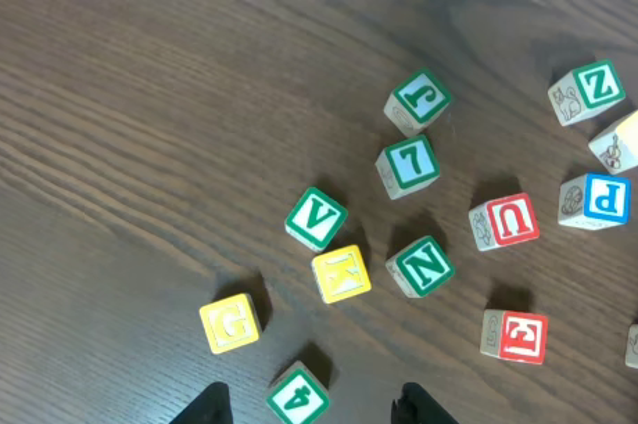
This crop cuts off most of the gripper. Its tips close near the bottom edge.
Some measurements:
how much further forward from the gripper tips to the yellow-edged block at <339, 265>
[A] 11.7 inches [B] 7.0 inches [C] 19.5 inches
Answer: [B]
Lateral shift needed to align the end effector with the yellow-edged block at <339, 265> in inches?
Answer: right: 0.7 inches
